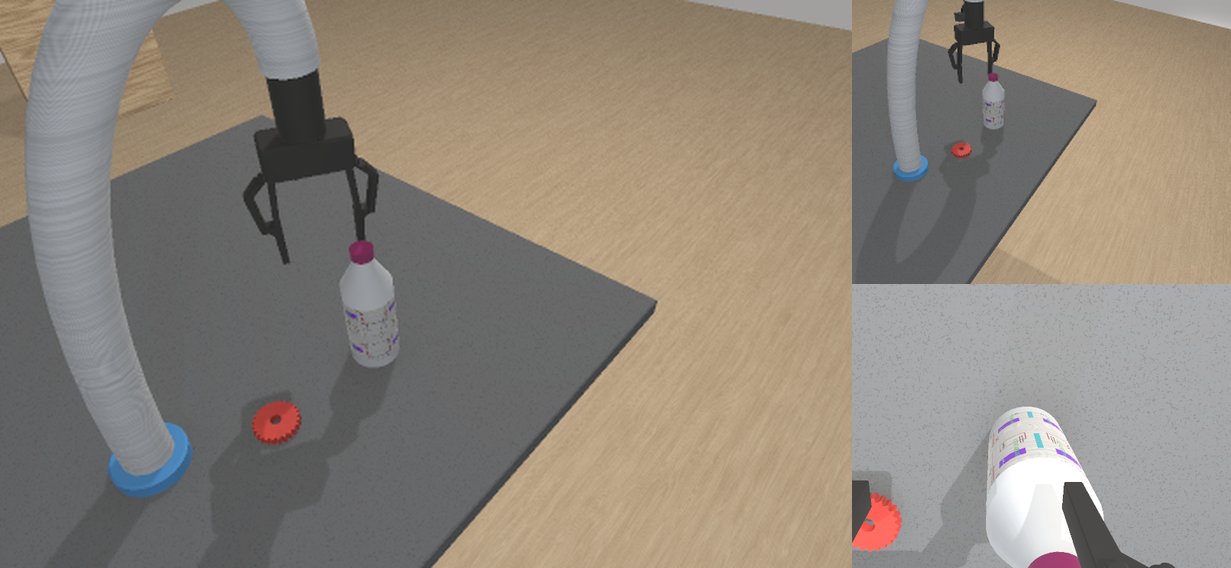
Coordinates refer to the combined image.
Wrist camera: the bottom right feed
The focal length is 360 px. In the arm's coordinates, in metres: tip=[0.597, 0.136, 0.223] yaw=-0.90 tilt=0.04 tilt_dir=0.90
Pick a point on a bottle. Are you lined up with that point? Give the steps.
Bottle: at (1033, 499)
Where the gripper would land: (979, 401)
Offset right in the picture ≈ 0.033 m
Offset up in the picture ≈ -0.013 m
Picture right, in the arm's axes = (cos(yaw), sin(yaw)) = (cos(-0.90), sin(-0.90)) = (0.622, -0.783)
Picture up, in the arm's axes = (-sin(yaw), cos(yaw)) = (0.783, 0.622)
Move = offset right × picture right + offset up × picture up = 0.033 × (0.622, -0.783) + (-0.013) × (0.783, 0.622) = (0.010, -0.034) m
New position = tip + move = (0.597, 0.136) + (0.010, -0.034) = (0.607, 0.102) m
Length of the move = √(0.010² + (-0.034)²) = 0.035 m
Lined up (within 0.02 m)? 0.035 ≥ 0.02, so no
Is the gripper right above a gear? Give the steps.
Gear: at (882, 526)
Where the gripper would land: (979, 401)
Offset right in the picture ≈ -0.092 m
Offset up in the picture ≈ -0.121 m
Picture right, in the arm's axes = (cos(yaw), sin(yaw)) = (cos(-0.90), sin(-0.90)) = (0.622, -0.783)
Picture up, in the arm's axes = (-sin(yaw), cos(yaw)) = (0.783, 0.622)
Move = offset right × picture right + offset up × picture up = -0.092 × (0.622, -0.783) + (-0.121) × (0.783, 0.622) = (-0.152, -0.003) m
New position = tip + move = (0.597, 0.136) + (-0.152, -0.003) = (0.445, 0.133) m
Length of the move = √((-0.152)² + (-0.003)²) = 0.152 m
Lined up (within 0.02 m)? 0.152 ≥ 0.02, so no
